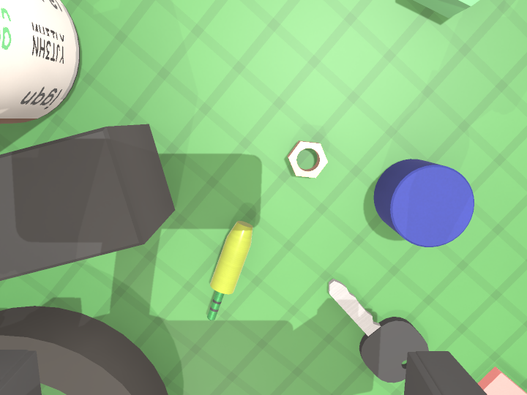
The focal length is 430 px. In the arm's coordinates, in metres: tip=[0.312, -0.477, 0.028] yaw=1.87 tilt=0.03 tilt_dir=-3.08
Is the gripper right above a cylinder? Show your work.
Cylinder: pixel (424, 202)
Where the gripper would land: (235, 294)
Offset right in the image: about 0.066 m
Offset up in the image: about 0.044 m
Image right, in the arm's axes = (cos(yaw), sin(yaw)) = (cos(1.87), sin(1.87)) = (-0.295, 0.956)
Image up, in the arm's axes = (-sin(yaw), cos(yaw)) = (-0.956, -0.295)
Move = offset right * image right + offset up * image up = 0.066 * (-0.295, 0.956) + 0.044 * (-0.956, -0.295) = (-0.062, 0.050) m
Target = tip + move = (0.312, -0.477) + (-0.062, 0.050) = (0.250, -0.427) m
Length of the move = sqrt((-0.062)^2 + 0.050^2) = 0.080 m
Lined up (within 0.02 m)? 0.080 >= 0.02, so no
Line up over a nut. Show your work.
Nut: pixel (319, 162)
Where the gripper would land: (235, 294)
Offset right in the image: about 0.032 m
Offset up in the image: about 0.055 m
Image right, in the arm's axes = (cos(yaw), sin(yaw)) = (cos(1.87), sin(1.87)) = (-0.295, 0.956)
Image up, in the arm's axes = (-sin(yaw), cos(yaw)) = (-0.956, -0.295)
Move = offset right * image right + offset up * image up = 0.032 * (-0.295, 0.956) + 0.055 * (-0.956, -0.295) = (-0.062, 0.014) m
Target = tip + move = (0.312, -0.477) + (-0.062, 0.014) = (0.250, -0.463) m
Length of the move = sqrt((-0.062)^2 + 0.014^2) = 0.064 m
Lined up to begin with (within 0.02 m)? 0.064 >= 0.02, so no
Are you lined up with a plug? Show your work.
Plug: pixel (230, 264)
Where the gripper would land: (235, 294)
Offset right in the image: about -0.001 m
Offset up in the image: about 0.017 m
Image right, in the arm's axes = (cos(yaw), sin(yaw)) = (cos(1.87), sin(1.87)) = (-0.295, 0.956)
Image up, in the arm's axes = (-sin(yaw), cos(yaw)) = (-0.956, -0.295)
Move = offset right * image right + offset up * image up = -0.001 * (-0.295, 0.956) + 0.017 * (-0.956, -0.295) = (-0.016, -0.006) m
Target = tip + move = (0.312, -0.477) + (-0.016, -0.006) = (0.296, -0.483) m
Length of the move = sqrt((-0.016)^2 + (-0.006)^2) = 0.017 m
Lined up (within 0.02 m)? 0.017 < 0.02, so yes
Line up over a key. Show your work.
Key: pixel (380, 337)
Where the gripper would land: (235, 294)
Offset right in the image: about 0.060 m
Offset up in the image: about -0.016 m
Image right, in the arm's axes = (cos(yaw), sin(yaw)) = (cos(1.87), sin(1.87)) = (-0.295, 0.956)
Image up, in the arm's axes = (-sin(yaw), cos(yaw)) = (-0.956, -0.295)
Move = offset right * image right + offset up * image up = 0.060 * (-0.295, 0.956) + (-0.016) * (-0.956, -0.295) = (-0.002, 0.062) m
Target = tip + move = (0.312, -0.477) + (-0.002, 0.062) = (0.310, -0.415) m
Length of the move = sqrt((-0.002)^2 + 0.062^2) = 0.062 m
Lined up to begin with (within 0.02 m)? 0.062 >= 0.02, so no
